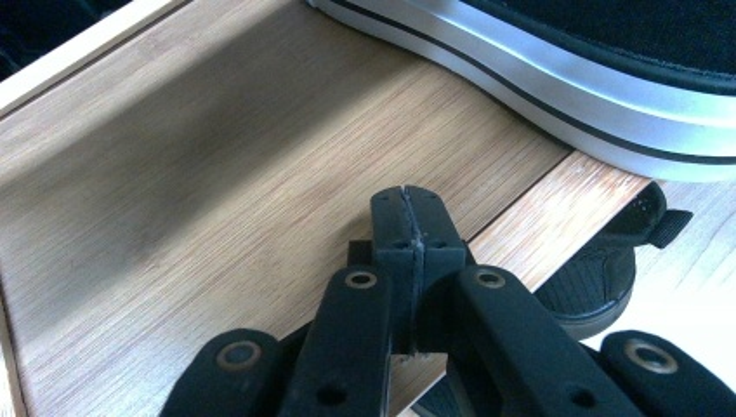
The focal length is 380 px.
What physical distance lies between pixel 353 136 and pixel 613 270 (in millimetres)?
171

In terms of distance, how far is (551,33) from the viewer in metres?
0.105

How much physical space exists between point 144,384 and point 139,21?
0.169 metres

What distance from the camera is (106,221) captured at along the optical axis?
13.8 cm

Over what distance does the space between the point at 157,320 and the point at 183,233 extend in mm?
29

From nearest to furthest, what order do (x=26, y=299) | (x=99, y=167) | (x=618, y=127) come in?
(x=618, y=127) < (x=26, y=299) < (x=99, y=167)

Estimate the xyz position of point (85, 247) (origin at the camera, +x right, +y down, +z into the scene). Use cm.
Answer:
(-10.1, 1.4, 13.4)

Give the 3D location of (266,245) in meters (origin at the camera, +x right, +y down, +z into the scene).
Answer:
(-0.033, 0.012, 0.121)

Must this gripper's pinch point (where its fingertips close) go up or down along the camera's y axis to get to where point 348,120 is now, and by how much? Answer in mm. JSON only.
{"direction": "up", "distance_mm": 40}

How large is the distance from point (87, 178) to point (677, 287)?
0.350 metres

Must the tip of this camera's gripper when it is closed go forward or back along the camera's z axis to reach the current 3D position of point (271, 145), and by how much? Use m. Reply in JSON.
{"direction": "forward", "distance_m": 0.026}

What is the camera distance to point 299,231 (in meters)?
0.121

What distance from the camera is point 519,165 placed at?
116 mm

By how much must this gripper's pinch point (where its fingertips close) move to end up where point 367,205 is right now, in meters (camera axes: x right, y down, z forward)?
(-0.010, -0.008, 0.008)

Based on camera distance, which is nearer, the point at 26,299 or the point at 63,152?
the point at 26,299

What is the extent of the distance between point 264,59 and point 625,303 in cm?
24.0

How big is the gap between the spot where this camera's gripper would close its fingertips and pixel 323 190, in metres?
0.031

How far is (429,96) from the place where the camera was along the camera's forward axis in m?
0.136

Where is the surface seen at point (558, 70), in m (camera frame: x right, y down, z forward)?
(0.054, -0.039, 0.107)

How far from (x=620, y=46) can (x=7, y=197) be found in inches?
8.88

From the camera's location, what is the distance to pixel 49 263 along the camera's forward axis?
13.4 centimetres

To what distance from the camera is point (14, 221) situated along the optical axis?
0.482 ft

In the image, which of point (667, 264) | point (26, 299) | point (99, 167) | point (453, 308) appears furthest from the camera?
point (667, 264)

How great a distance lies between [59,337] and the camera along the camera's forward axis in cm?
12.0

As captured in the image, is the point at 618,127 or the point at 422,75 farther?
the point at 422,75

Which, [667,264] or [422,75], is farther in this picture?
[667,264]

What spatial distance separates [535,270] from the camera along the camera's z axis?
0.098m
